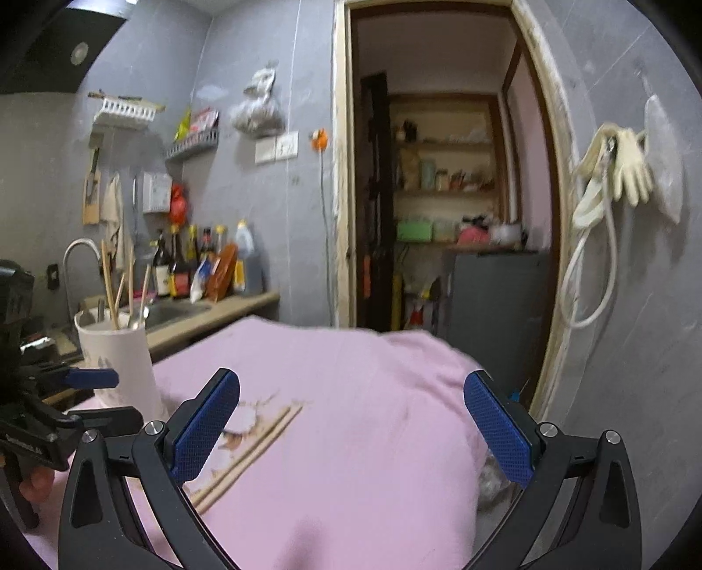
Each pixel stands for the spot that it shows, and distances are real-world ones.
Measure pixel (560, 165) to pixel (262, 317), straight line. Answer: 1.135m
Is pixel (471, 219) out past 1.4m from the camera? (yes/no) Answer: Yes
Tell me if pixel (538, 171) is beyond 0.7m from the camera. (yes/no) Answer: Yes
Which sits in front relative to the camera, pixel (334, 442) or pixel (262, 317)? Answer: Pixel (334, 442)
